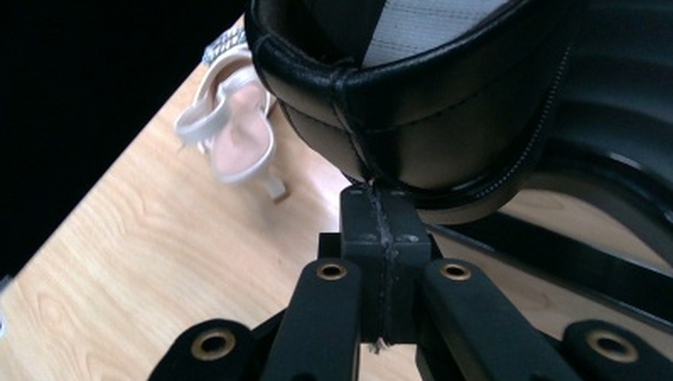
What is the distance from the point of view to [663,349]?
19.1cm

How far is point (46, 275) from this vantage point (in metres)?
0.361

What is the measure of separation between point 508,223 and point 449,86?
18.6cm

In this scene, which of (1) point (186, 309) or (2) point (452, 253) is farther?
(1) point (186, 309)

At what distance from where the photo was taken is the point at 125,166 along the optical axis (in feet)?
1.302

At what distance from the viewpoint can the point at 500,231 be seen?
0.235 meters

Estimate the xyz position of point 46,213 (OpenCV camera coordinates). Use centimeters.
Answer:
(-31.8, 2.5, 40.4)

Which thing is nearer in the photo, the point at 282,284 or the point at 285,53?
the point at 285,53

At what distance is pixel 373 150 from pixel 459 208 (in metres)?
0.040

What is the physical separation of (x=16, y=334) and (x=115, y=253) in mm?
115

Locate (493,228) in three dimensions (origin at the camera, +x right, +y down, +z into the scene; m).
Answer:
(0.102, 0.025, 0.237)

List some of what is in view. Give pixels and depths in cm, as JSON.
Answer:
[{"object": "black leather shoe", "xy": [424, 118], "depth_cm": 8.5}]

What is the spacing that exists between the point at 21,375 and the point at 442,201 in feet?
1.298

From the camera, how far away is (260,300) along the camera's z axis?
0.277 m

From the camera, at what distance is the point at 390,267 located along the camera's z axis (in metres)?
0.079

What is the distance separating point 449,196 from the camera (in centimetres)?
12.3

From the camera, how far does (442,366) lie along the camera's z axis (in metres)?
0.068

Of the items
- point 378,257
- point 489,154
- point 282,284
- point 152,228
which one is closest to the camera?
point 378,257
